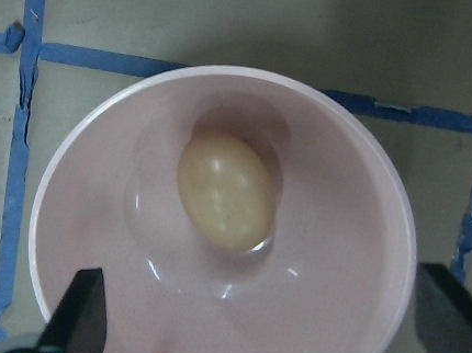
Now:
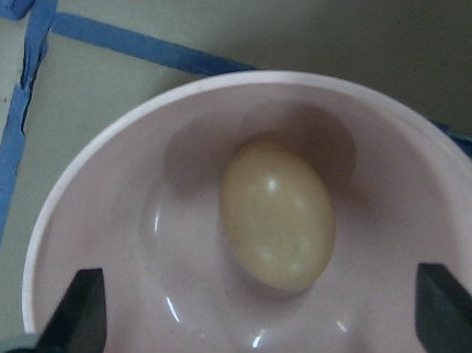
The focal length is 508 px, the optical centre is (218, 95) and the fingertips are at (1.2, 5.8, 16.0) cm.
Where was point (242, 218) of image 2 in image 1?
[198, 195]
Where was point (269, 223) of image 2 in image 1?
[219, 198]
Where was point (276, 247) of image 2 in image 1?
[226, 217]
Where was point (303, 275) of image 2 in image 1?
[252, 237]
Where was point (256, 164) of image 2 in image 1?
[204, 149]
